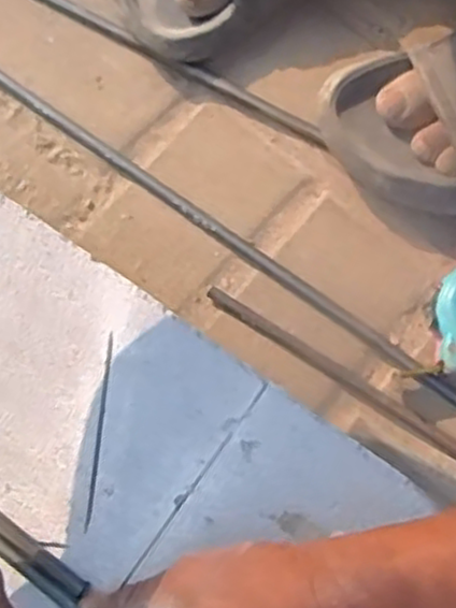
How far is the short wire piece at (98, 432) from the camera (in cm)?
40.8
